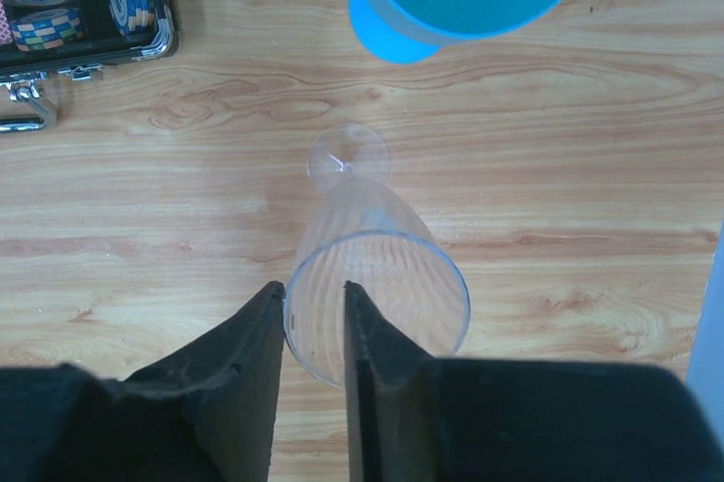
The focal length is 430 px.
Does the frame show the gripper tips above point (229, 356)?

Yes.

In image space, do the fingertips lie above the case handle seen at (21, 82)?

No.

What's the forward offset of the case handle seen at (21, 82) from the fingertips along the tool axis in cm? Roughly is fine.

~17 centimeters.

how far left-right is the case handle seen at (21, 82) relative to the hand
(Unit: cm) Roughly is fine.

Left 19 centimeters.

